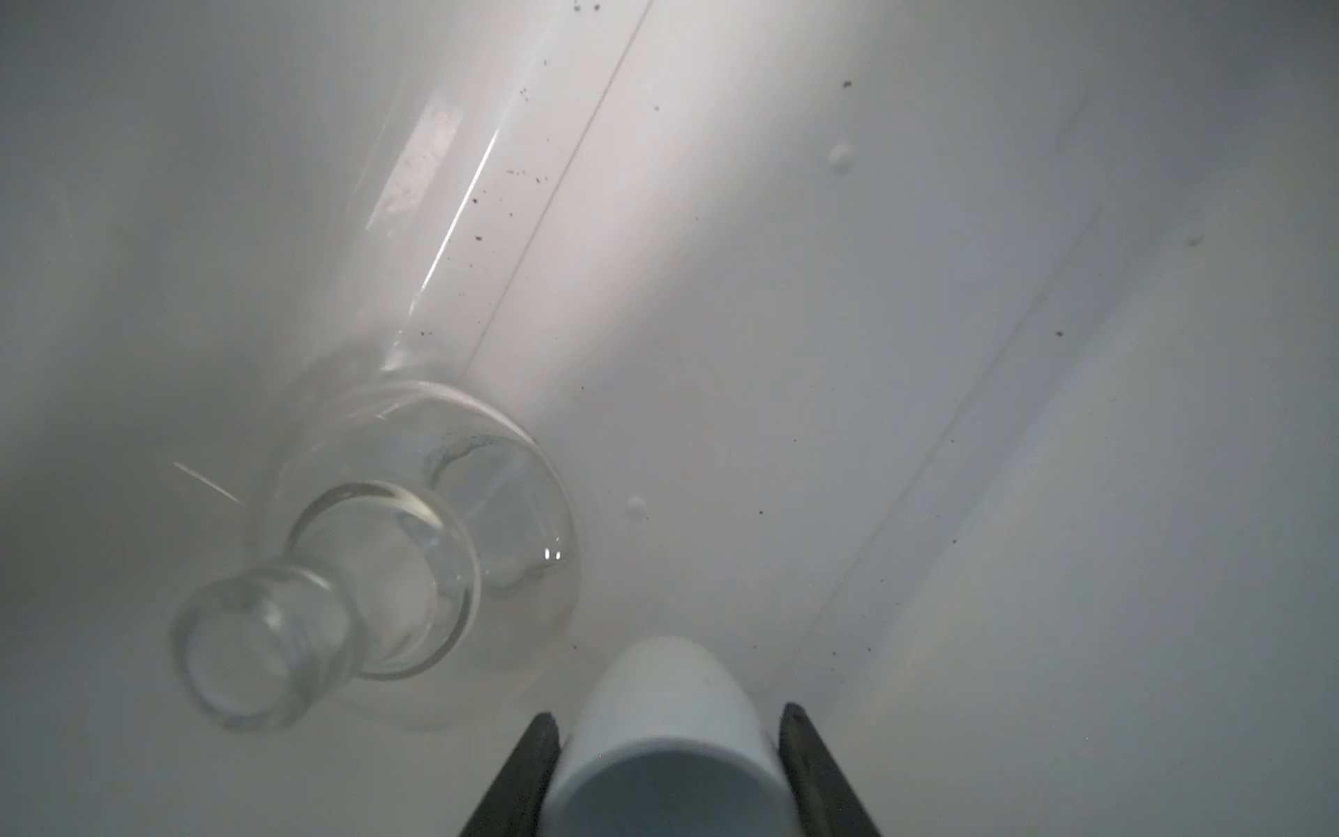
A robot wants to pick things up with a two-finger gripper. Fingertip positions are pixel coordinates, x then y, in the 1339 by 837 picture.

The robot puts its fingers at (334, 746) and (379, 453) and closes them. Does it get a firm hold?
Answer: Yes

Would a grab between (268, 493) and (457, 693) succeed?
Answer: Yes

